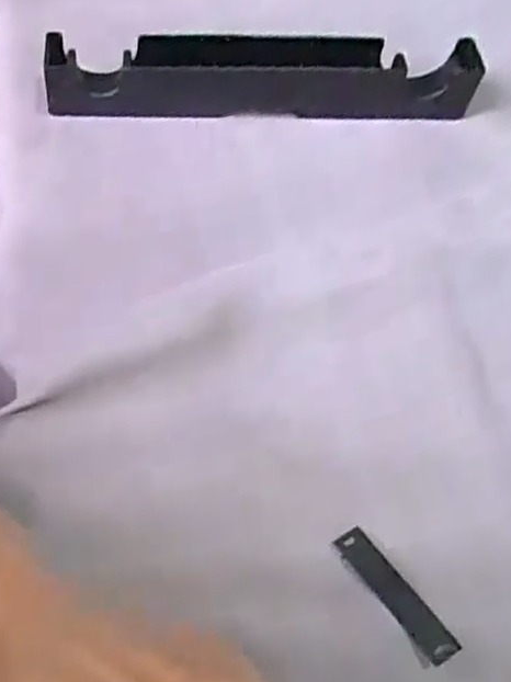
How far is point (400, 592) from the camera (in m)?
0.250
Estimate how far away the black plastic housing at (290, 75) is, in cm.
36.9
